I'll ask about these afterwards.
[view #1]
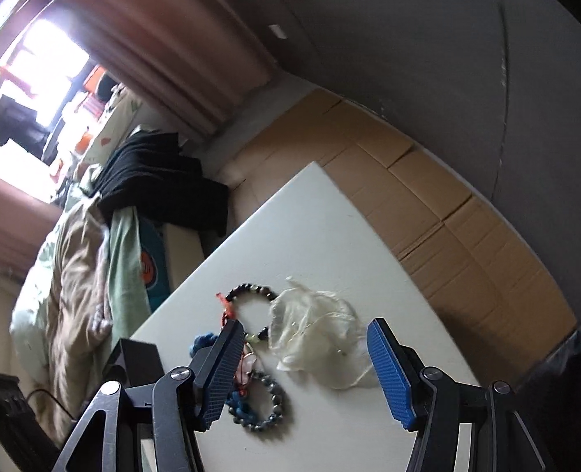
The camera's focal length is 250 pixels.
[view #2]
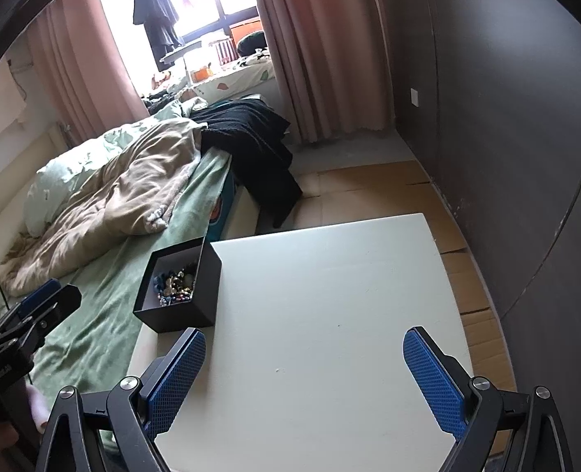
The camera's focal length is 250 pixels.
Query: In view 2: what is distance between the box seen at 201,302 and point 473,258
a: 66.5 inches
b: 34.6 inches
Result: b
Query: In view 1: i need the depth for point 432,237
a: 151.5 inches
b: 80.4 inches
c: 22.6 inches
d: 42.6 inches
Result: c
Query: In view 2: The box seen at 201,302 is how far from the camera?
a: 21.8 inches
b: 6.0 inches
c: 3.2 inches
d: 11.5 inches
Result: d
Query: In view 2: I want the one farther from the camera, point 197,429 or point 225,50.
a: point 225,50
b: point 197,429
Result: a
